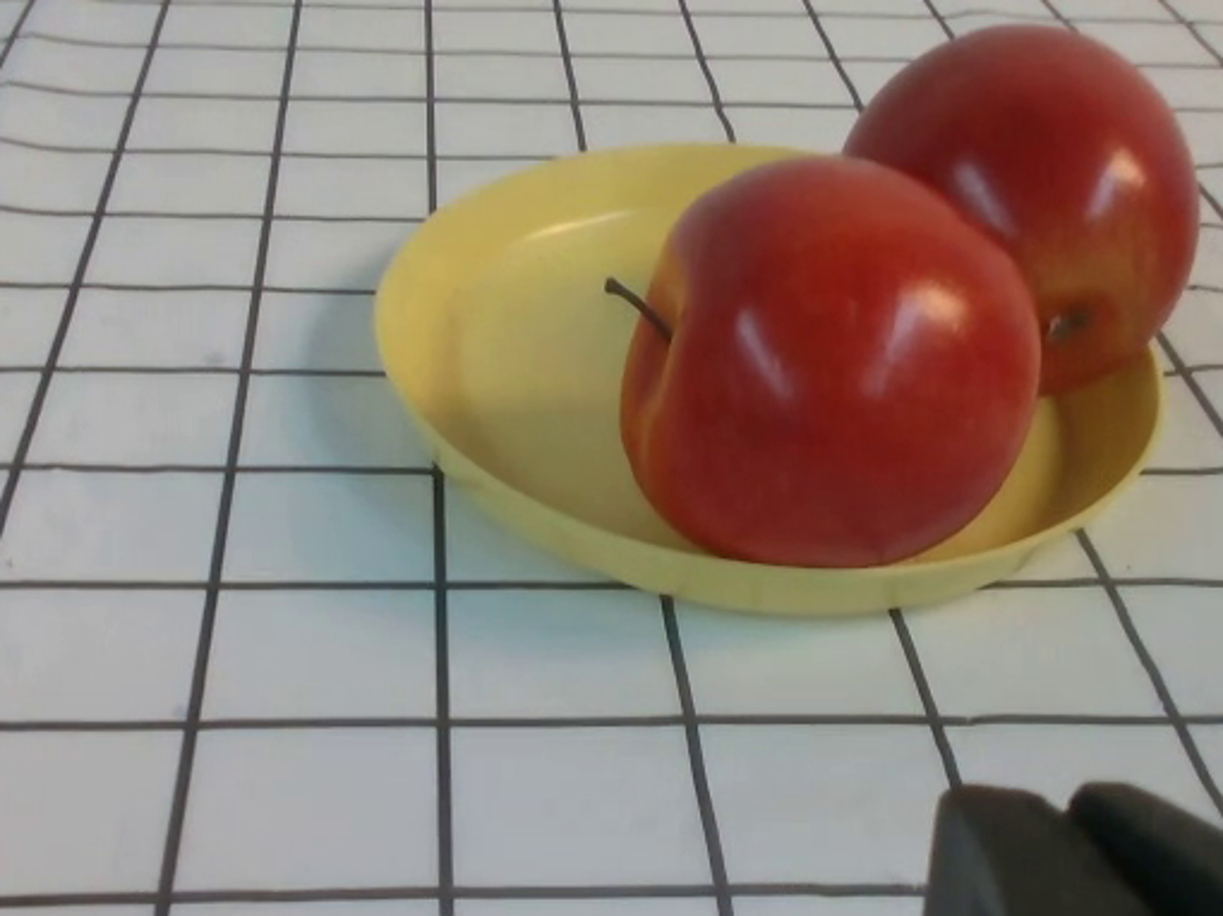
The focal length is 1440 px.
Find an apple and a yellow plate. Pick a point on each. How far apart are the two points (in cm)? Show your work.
Apple: at (1027, 123), depth ~ 30.2 cm
Yellow plate: at (499, 334), depth ~ 37.2 cm
Offset in the image plane ~ 11.3 cm
Depth offset = 37.2 - 30.2 = 7.0 cm
Straight-line distance = sqrt(offset in the image plane**2 + depth offset**2) = sqrt(11.3**2 + 7.0**2) = 13.3 cm
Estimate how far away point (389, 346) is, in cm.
33.5
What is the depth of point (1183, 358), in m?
0.38
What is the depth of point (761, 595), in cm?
28.9
